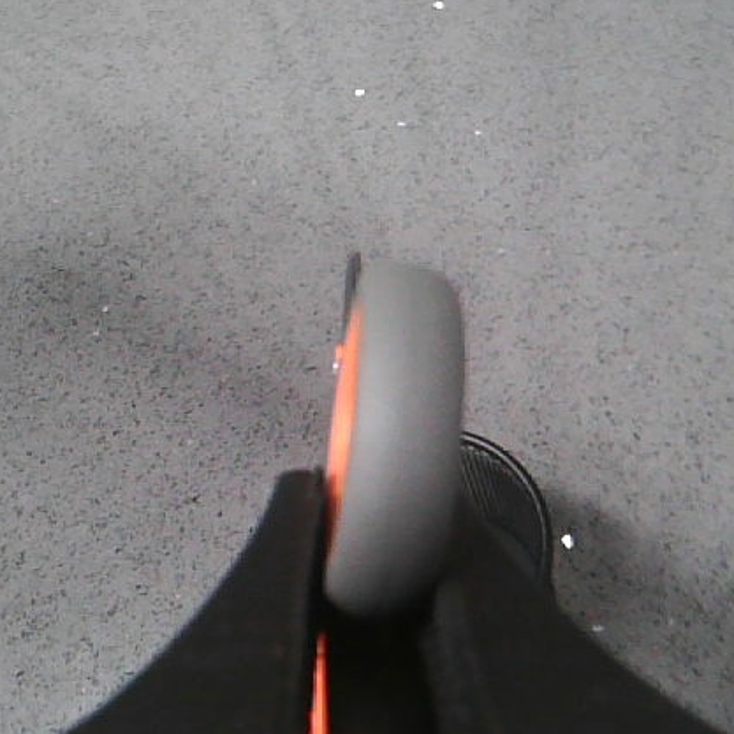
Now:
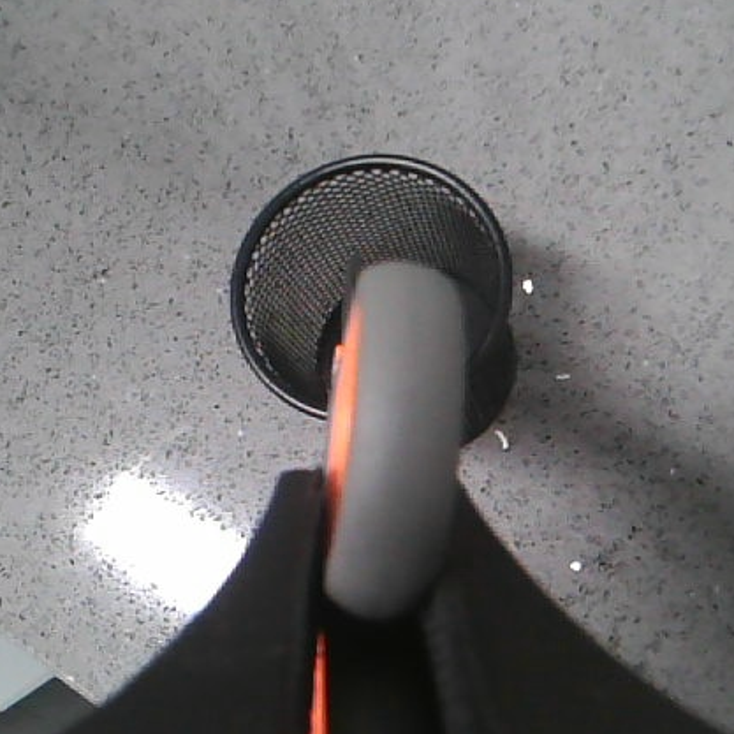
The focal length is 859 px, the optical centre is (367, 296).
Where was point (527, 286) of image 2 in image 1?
[566, 540]
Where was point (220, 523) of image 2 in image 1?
out of view
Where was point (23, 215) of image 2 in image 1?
[130, 443]
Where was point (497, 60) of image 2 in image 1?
[542, 337]
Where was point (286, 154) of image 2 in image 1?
hidden
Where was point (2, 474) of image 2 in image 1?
[88, 683]
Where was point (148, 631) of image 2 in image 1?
out of view
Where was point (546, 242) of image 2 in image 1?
[583, 500]
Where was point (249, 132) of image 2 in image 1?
[328, 383]
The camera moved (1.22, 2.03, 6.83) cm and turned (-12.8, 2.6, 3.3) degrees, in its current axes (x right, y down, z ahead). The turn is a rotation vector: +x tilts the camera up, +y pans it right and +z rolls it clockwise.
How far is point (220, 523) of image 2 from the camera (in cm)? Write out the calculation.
Match in image 1: out of view, so can't triangulate
Depth by eye ≈ 35.0 cm
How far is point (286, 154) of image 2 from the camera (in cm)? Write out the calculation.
Match in image 1: hidden, so can't triangulate
Depth by eye ≈ 40.1 cm
